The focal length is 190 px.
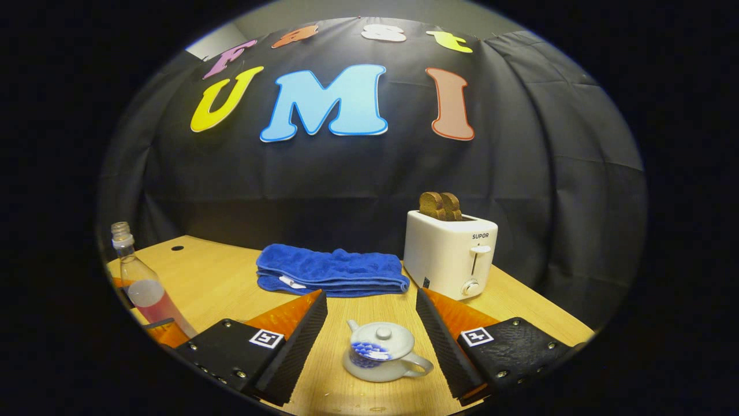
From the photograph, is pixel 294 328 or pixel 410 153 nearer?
pixel 294 328

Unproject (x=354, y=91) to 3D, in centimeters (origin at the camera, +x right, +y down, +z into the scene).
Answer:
(-4.3, -39.0, 41.0)

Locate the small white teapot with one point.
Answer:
[384,358]

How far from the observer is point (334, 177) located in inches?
17.62

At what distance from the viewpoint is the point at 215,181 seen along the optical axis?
422 mm

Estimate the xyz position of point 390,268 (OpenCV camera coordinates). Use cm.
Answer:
(4.7, 13.7, 38.6)

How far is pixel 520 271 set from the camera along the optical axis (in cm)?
41.8

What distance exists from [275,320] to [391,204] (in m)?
0.419

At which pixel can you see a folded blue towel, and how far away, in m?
[329,271], 0.345 m

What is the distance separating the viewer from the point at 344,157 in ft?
1.444

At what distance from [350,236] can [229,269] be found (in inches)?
13.47

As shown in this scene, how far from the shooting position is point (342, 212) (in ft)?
1.534

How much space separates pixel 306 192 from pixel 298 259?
0.191m

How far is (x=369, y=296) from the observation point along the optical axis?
31.0 cm

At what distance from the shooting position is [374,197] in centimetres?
46.7

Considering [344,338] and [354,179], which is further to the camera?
[354,179]

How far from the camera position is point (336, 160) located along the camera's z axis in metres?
0.440

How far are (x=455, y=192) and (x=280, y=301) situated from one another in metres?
0.523

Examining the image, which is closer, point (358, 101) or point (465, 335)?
point (465, 335)

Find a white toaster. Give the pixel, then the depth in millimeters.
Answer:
[453, 254], 256 millimeters
